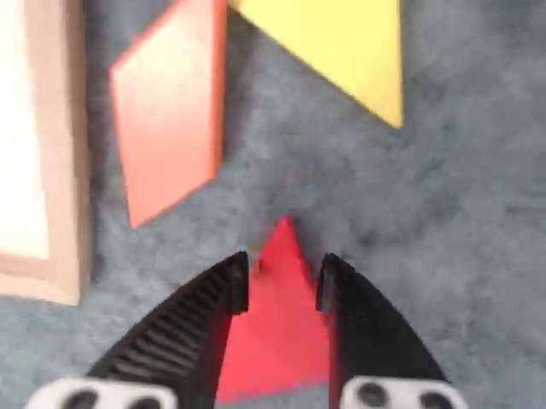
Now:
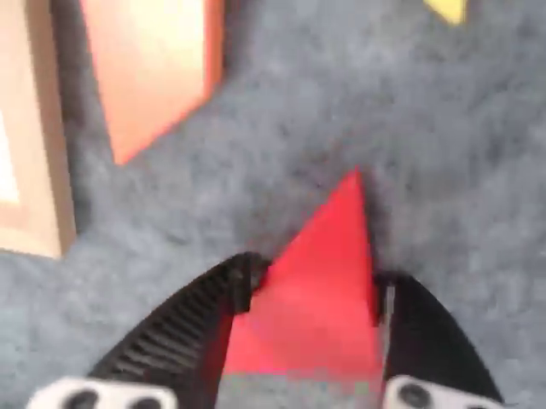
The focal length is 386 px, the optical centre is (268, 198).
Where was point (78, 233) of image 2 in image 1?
[94, 284]
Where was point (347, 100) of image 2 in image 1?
[318, 175]
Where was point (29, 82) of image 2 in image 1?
[67, 163]
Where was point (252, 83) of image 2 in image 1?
[244, 162]
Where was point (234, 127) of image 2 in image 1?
[229, 195]
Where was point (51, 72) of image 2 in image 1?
[84, 155]
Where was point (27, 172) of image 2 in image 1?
[57, 233]
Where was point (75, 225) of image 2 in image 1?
[91, 278]
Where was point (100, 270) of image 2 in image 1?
[109, 315]
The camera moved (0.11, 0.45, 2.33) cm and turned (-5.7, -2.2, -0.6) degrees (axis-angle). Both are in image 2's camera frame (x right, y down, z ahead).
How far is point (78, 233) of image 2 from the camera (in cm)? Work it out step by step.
Same point in image 1: (94, 284)
Lens distortion: small
Corrected for the turn = (94, 284) rotated by (5.7, 2.2, 0.6) degrees = (114, 242)
Parallax in x = 114 - 78 = 36 px
Pixels from centre = 114 - 268 = -154 px
Depth = (focal length · move right - pixels from centre · move ahead) / parallax = (386 · 0.11 - (-154) · 2.33) / 36 = (42.46 - (-358.82)) / 36 = 401.28 / 36 = 11.1 cm
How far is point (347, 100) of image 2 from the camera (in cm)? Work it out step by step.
Same point in image 1: (318, 175)
Lens distortion: small
Corrected for the turn = (318, 175) rotated by (5.7, 2.2, 0.6) degrees = (334, 136)
Parallax in y = 136 - 100 = 36 px
Pixels from centre = 136 - 198 = -62 px
Depth = (focal length · move down - pixels from centre · move ahead) / parallax = (386 · 0.45 - (-62) · 2.33) / 36 = (173.7 - (-144.46)) / 36 = 318.16 / 36 = 8.8 cm
